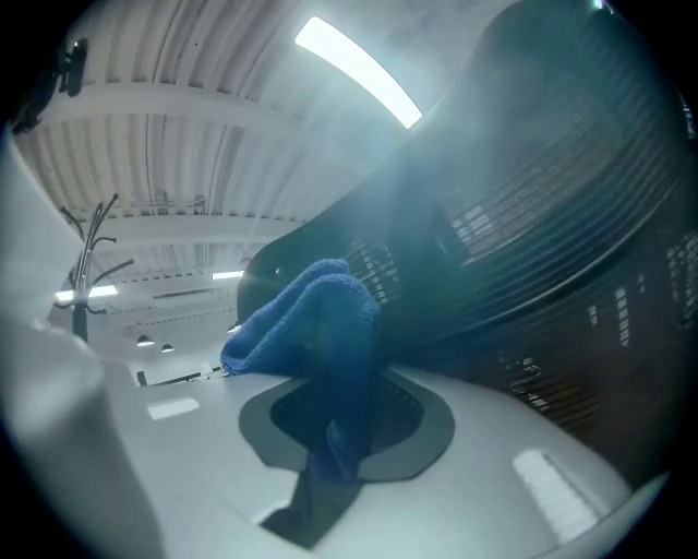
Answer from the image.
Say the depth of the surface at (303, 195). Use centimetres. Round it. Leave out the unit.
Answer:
233
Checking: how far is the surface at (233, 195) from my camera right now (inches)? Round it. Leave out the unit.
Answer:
69
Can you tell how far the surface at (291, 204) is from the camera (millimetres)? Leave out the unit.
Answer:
2394
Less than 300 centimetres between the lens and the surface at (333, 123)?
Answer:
Yes
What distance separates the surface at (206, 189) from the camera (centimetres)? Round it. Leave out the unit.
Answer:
145
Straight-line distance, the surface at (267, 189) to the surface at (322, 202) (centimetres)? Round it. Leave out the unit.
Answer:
96
